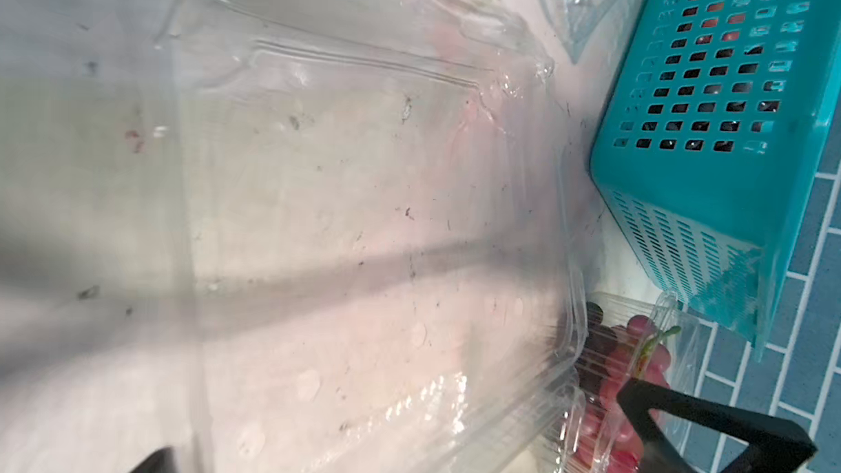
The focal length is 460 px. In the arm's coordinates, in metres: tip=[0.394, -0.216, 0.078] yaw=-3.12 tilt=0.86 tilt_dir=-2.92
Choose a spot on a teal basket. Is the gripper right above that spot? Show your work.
Teal basket: pixel (729, 84)
Going straight down, the gripper lands at: (245, 326)
Gap right in the image ≈ 0.237 m
Gap up in the image ≈ 0.051 m
Image right, in the arm's axes = (cos(yaw), sin(yaw)) = (cos(-3.12), sin(-3.12)) = (-1.000, -0.022)
Image up, in the arm's axes = (-sin(yaw), cos(yaw)) = (0.022, -1.000)
Move = gap right × image right + gap up × image up = 0.237 × (-1.000, -0.022) + 0.051 × (0.022, -1.000) = (-0.236, -0.056) m
New position = tip + move = (0.394, -0.216) + (-0.236, -0.056) = (0.158, -0.272) m
Distance to move = √((-0.236)² + (-0.056)²) = 0.243 m
Lined up (within 0.02 m)? 0.243 ≥ 0.02, so no
